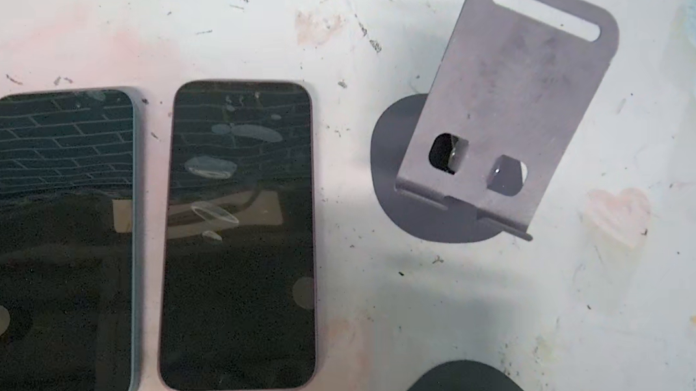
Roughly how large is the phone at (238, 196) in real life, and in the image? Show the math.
Real size ≈ 14.5 cm
Edges: (238, 81), (238, 390)
Apparent size = 390 - 81 = 309 px
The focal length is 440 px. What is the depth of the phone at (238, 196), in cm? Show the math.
Distance = focal length · real size / apparent size = 440 · 14.5 / 309 = 20.6 cm
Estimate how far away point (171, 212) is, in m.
0.212
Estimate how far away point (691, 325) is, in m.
0.226
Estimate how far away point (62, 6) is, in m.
0.247
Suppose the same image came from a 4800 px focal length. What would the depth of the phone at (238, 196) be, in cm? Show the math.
Distance = focal length · real size / apparent size = 4800 · 14.5 / 309 = 225.2 cm
